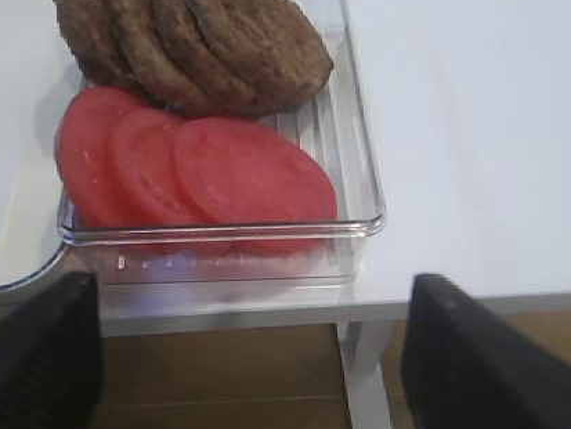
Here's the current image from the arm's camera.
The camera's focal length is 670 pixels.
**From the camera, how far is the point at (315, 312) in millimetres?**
309 mm

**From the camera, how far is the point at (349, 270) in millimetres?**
311 mm

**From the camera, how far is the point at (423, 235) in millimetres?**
331 mm

